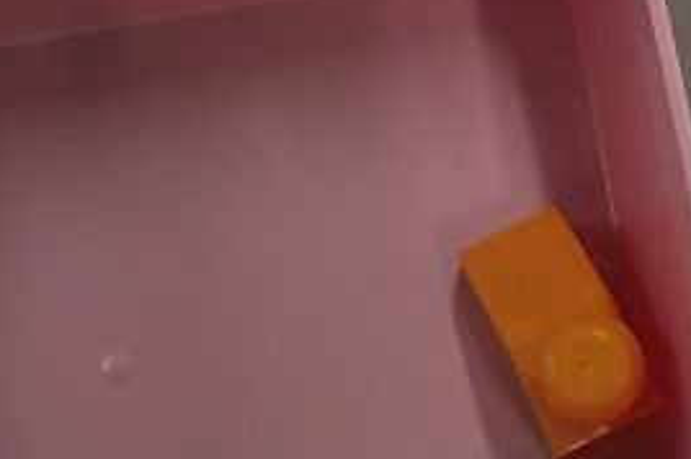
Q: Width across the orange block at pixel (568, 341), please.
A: about 1.2 inches
